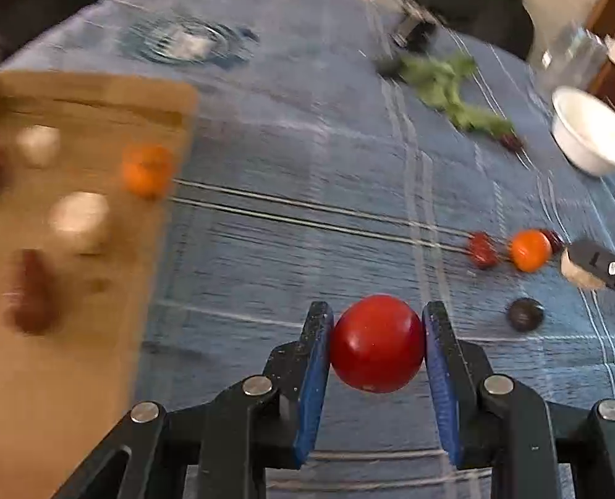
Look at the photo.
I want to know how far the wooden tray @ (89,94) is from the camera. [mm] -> 238 millimetres
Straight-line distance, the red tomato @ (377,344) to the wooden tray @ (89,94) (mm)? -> 270 millimetres
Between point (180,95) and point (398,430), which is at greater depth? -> point (180,95)
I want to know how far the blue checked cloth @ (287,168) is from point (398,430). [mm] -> 189 millimetres
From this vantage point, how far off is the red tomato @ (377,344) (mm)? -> 103 millimetres
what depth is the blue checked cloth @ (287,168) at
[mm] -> 271 millimetres
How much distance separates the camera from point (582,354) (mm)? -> 219 millimetres
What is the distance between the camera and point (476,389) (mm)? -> 75 millimetres
